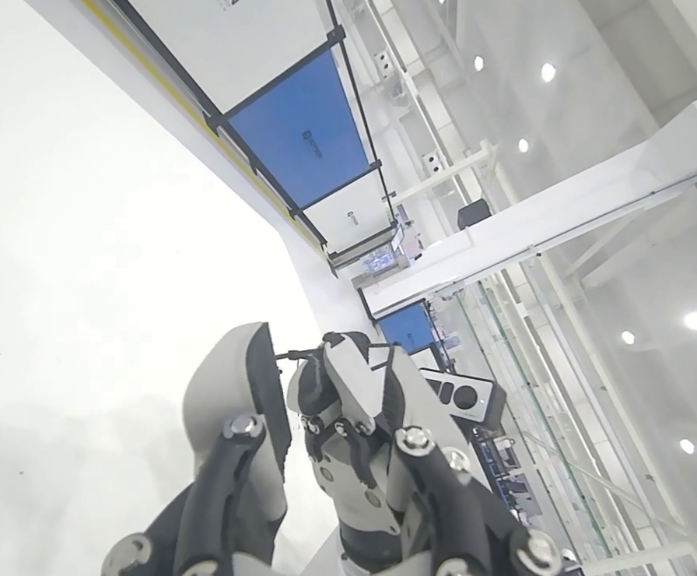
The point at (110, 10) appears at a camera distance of 1.56 meters.
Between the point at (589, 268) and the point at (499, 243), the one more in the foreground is the point at (499, 243).
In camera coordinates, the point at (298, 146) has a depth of 2.22 meters.
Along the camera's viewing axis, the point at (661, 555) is 3.53 meters out.
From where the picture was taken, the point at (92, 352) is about 0.22 meters away.
